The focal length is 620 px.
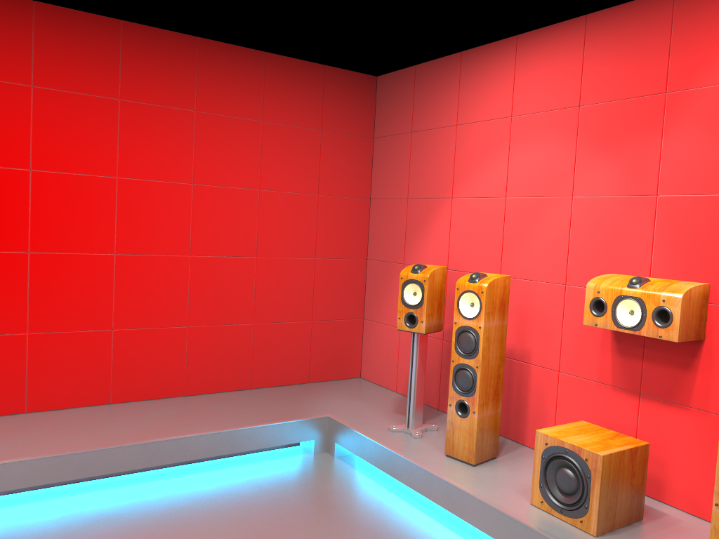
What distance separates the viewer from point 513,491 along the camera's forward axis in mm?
3083

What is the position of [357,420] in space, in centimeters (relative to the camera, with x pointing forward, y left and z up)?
(408, 1, -99)

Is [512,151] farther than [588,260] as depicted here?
Yes

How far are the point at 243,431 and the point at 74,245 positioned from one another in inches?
62.3

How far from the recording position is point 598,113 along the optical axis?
3360 mm

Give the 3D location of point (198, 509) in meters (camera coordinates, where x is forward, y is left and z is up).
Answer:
(3.24, 0.84, -1.25)

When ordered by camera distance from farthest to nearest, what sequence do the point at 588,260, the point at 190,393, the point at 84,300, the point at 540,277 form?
the point at 190,393 > the point at 84,300 > the point at 540,277 > the point at 588,260

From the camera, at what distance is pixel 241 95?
14.6 feet

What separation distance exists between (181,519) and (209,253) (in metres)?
1.90

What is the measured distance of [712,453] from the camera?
285 cm

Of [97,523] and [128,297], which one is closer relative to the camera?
[97,523]

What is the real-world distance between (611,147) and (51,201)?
10.8 ft

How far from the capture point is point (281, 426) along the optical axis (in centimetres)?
396

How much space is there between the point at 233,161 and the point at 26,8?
1.53 m

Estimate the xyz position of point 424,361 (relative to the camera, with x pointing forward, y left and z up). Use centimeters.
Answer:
(393, -41, -58)

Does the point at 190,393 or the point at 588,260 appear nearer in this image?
the point at 588,260

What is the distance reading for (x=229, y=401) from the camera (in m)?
4.36

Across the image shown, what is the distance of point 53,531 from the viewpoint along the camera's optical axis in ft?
9.66

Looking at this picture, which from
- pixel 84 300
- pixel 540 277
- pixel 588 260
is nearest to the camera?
pixel 588 260

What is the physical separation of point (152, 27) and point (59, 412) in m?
2.55

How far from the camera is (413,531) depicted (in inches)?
123

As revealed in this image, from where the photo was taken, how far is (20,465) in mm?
3144

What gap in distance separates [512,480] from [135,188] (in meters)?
2.93
